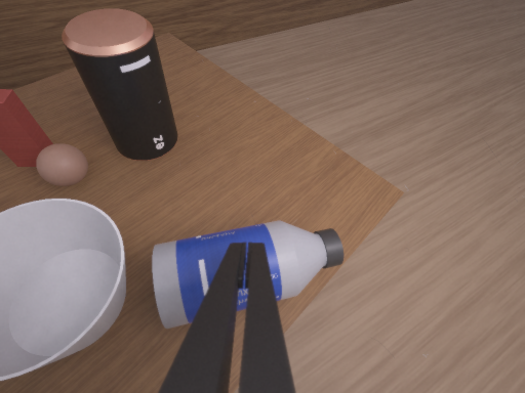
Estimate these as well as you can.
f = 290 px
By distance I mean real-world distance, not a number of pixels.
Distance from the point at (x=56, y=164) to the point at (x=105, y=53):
11.0 cm
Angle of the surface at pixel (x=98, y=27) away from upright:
90°
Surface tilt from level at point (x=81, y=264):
0°
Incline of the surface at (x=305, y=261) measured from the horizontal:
44°
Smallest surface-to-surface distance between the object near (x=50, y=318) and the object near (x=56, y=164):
5.6 cm
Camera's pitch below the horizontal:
56°
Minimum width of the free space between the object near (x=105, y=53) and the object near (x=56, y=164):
3.0 cm
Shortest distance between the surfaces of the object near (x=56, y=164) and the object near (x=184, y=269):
11.7 cm
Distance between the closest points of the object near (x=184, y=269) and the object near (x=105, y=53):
11.5 cm
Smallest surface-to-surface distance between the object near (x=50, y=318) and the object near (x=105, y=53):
8.5 cm
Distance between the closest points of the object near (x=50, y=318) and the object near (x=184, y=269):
1.7 cm
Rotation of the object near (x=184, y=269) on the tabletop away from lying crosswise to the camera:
15°
